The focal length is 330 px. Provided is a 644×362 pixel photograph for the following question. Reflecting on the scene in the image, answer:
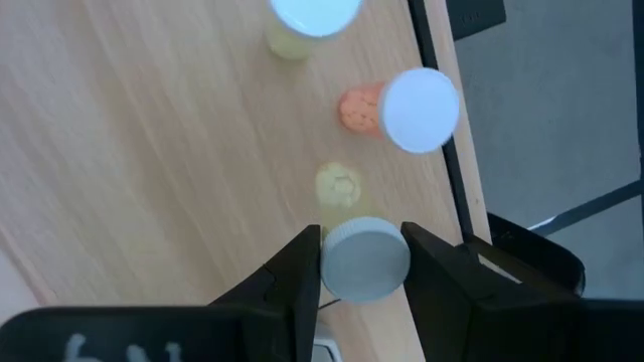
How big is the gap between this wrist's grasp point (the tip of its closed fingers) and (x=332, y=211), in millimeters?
59

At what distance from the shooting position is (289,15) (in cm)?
8.7

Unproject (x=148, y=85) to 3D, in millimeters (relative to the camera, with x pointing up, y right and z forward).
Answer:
(41, -75, 136)

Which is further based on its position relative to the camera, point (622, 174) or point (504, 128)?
point (622, 174)

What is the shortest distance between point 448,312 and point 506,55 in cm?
120.3

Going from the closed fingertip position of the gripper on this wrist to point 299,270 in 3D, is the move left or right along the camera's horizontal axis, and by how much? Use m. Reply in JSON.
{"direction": "left", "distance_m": 0.017}

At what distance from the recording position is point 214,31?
0.449ft

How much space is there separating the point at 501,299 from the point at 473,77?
1.123m

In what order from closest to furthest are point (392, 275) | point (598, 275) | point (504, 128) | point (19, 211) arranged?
1. point (392, 275)
2. point (19, 211)
3. point (504, 128)
4. point (598, 275)

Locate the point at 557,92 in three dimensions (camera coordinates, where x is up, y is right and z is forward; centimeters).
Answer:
(31.6, 80.7, 111.6)

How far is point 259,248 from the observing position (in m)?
0.164

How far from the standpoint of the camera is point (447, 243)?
0.088 metres

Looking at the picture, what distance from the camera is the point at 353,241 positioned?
8.9cm

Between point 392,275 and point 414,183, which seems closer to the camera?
point 392,275

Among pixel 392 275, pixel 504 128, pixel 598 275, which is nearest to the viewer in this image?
pixel 392 275

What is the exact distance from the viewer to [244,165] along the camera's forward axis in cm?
15.2

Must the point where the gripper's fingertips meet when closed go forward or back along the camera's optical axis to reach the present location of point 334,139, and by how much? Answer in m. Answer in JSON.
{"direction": "forward", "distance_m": 0.050}

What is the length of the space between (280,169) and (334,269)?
77 millimetres

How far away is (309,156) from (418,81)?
0.073 meters

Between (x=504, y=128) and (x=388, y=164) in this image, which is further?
(x=504, y=128)

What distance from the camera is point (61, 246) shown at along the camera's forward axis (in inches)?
5.60

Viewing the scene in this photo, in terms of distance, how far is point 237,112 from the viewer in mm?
146

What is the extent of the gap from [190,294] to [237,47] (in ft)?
0.393

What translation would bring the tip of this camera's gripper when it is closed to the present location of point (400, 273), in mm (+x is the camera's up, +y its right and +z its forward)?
(-8, 11, -15)

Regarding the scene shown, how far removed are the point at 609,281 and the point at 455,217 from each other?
183.5 centimetres

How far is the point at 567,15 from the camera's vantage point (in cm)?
106.2

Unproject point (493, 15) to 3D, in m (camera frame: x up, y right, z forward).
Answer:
(0.268, 0.269, 0.515)
